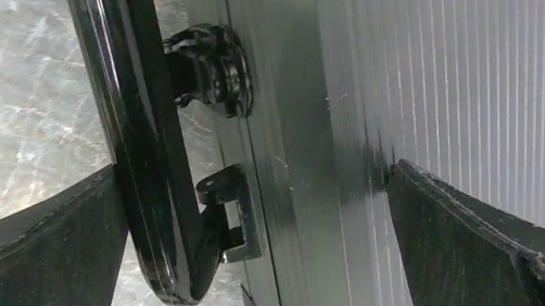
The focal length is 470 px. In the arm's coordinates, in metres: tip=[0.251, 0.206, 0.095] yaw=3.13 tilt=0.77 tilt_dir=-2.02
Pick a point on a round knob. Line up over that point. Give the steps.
Round knob: at (214, 72)
Where the gripper would land: (259, 169)
Offset right in the image ~ -0.013 m
Offset up in the image ~ 0.031 m
Image right, in the arm's axes = (cos(yaw), sin(yaw)) = (cos(3.13), sin(3.13)) = (-1.000, 0.012)
Image up, in the arm's axes = (-sin(yaw), cos(yaw)) = (-0.012, -1.000)
Move = offset right * image right + offset up * image up = -0.013 * (-1.000, 0.012) + 0.031 * (-0.012, -1.000) = (0.013, -0.031) m
Target = tip + move = (0.251, 0.206) + (0.013, -0.031) = (0.264, 0.175) m
Distance to move = sqrt(0.013**2 + (-0.031)**2) = 0.034 m
Already lined up (within 0.02 m)? 0.034 >= 0.02, so no
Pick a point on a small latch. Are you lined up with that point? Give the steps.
Small latch: at (230, 218)
Where the gripper would land: (259, 169)
Offset right in the image ~ -0.004 m
Offset up in the image ~ -0.024 m
Image right, in the arm's axes = (cos(yaw), sin(yaw)) = (cos(3.13), sin(3.13)) = (-1.000, 0.012)
Image up, in the arm's axes = (-sin(yaw), cos(yaw)) = (-0.012, -1.000)
Move = offset right * image right + offset up * image up = -0.004 * (-1.000, 0.012) + (-0.024) * (-0.012, -1.000) = (0.004, 0.024) m
Target = tip + move = (0.251, 0.206) + (0.004, 0.024) = (0.255, 0.230) m
Distance to move = sqrt(0.004**2 + 0.024**2) = 0.024 m
Lined up (within 0.02 m)? 0.024 >= 0.02, so no
